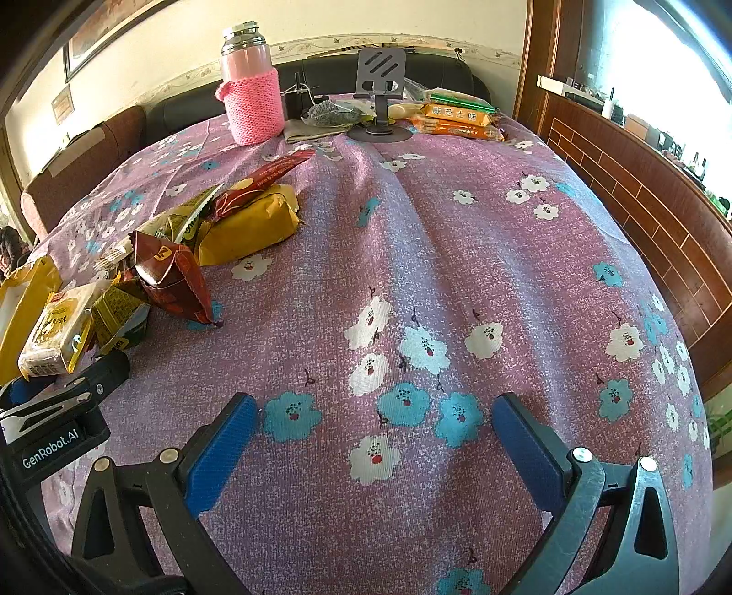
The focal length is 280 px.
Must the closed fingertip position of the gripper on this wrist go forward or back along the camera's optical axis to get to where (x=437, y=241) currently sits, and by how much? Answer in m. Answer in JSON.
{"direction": "forward", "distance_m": 0.042}

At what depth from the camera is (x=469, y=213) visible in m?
0.19

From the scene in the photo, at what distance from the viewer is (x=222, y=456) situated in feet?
0.25

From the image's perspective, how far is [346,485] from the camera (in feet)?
0.30

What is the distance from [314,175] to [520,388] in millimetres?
224

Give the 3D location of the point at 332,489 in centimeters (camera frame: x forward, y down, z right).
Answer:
(9.2, 6.6, -1.5)

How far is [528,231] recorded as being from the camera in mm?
174

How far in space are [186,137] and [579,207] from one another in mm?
670

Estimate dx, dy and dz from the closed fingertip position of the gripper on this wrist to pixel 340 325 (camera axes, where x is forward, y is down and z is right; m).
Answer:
(0.009, -0.032, -0.017)

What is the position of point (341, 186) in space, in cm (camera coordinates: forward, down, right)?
(21.1, -10.4, -2.6)

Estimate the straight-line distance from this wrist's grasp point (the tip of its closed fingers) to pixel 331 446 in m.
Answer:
0.04

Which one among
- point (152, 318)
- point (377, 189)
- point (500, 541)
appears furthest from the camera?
point (377, 189)

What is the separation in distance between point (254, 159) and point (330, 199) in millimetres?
142

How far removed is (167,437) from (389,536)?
0.359 feet

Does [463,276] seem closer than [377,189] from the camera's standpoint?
Yes

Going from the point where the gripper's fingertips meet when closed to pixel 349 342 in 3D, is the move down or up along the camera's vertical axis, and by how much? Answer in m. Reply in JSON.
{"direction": "up", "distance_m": 0.024}

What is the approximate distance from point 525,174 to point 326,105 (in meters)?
0.26

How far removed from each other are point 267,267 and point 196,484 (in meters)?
0.13

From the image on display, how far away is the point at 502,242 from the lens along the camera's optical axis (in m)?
0.17

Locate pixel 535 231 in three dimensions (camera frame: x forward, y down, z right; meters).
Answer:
(0.173, -0.060, 0.117)

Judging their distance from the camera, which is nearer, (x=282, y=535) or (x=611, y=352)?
(x=282, y=535)

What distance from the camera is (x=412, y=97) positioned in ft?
2.56

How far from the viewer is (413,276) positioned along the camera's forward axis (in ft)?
0.47

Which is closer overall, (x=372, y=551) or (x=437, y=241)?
(x=372, y=551)

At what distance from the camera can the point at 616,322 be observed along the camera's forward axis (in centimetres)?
12.2

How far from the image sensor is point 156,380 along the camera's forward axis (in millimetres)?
117

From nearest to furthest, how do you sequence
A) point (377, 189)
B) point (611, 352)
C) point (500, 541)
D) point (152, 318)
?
point (500, 541) → point (611, 352) → point (152, 318) → point (377, 189)
